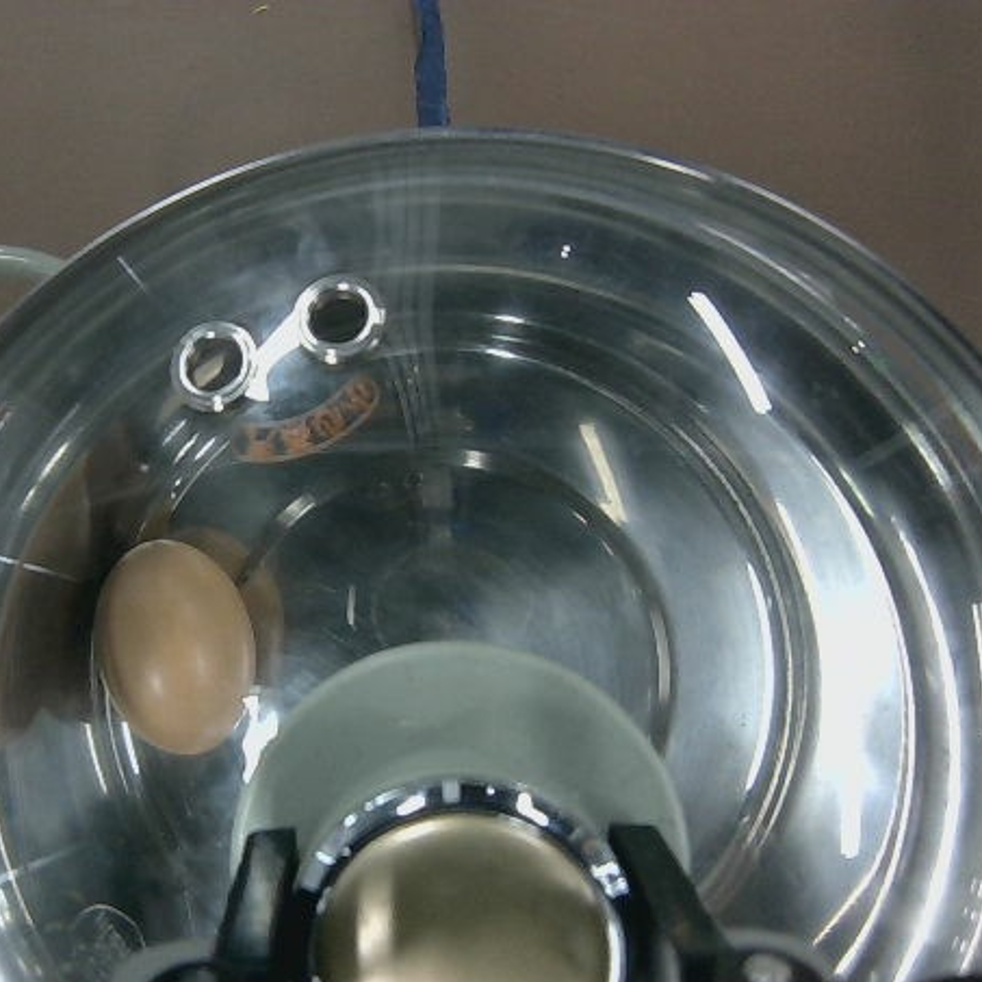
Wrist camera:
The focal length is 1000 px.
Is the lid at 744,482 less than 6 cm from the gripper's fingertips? No
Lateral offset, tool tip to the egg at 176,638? 64 mm to the left
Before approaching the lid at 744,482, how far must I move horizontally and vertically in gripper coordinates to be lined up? 74 mm to the right, then 60 mm up
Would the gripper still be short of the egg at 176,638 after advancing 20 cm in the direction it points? No
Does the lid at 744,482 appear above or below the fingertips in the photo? Above
